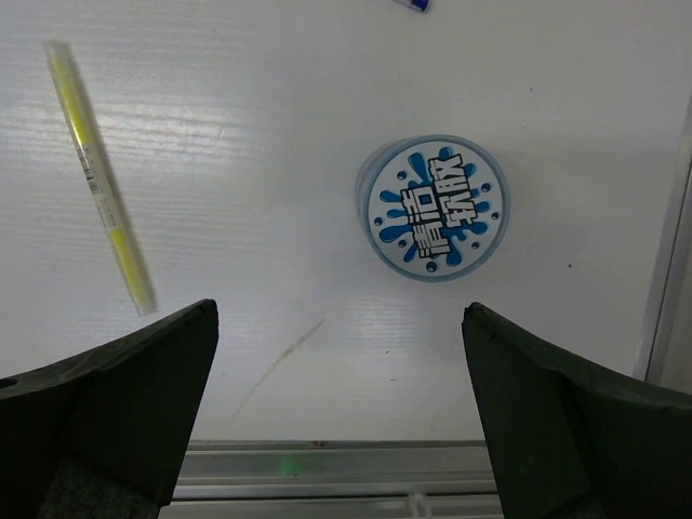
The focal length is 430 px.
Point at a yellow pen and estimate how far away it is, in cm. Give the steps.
Pixel: (63, 70)
Edge pixels: (53, 40), (145, 314)
Size in pixels = sqrt((145 - 53)**2 + (314 - 40)**2) = 289 px
True size ~ 15.4 cm
Depth = focal length * true size / size in pixels = 430 * 15.4 / 289 = 22.9 cm
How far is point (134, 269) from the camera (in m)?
0.245
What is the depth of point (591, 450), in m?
0.068
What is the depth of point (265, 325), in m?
0.260
